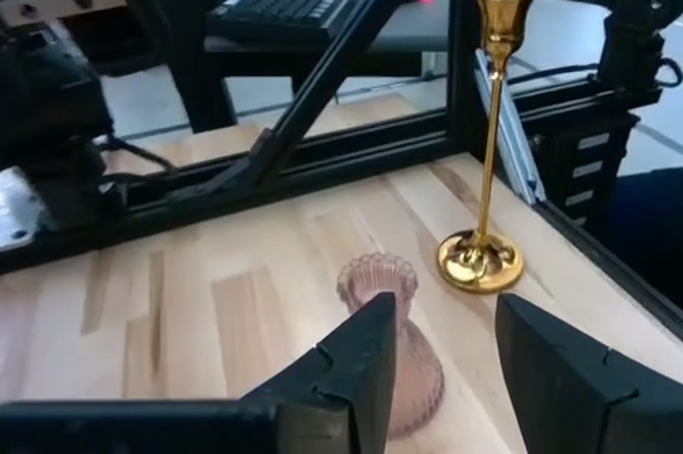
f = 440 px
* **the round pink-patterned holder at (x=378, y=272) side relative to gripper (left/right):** left
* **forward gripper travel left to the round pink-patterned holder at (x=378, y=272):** 0.10 meters
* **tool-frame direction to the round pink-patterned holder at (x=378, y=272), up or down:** down
